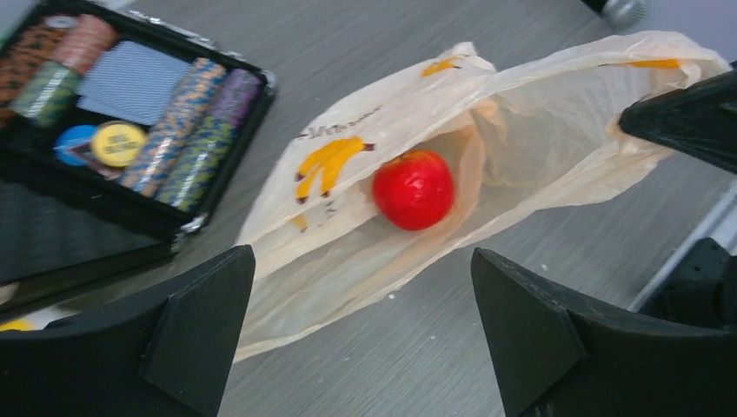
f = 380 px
Question: I want to know how far the surface at (605, 329) is from the camera.
Answer: 68 mm

Question: Taking depth into account, what's the distance between the surface at (70, 208) and the surface at (309, 45)?
Answer: 333 mm

Question: what is distance of the surface at (70, 208) to the camera
Answer: 366 mm

Question: How far is the surface at (335, 107) to the surface at (542, 214)?
Answer: 309 mm

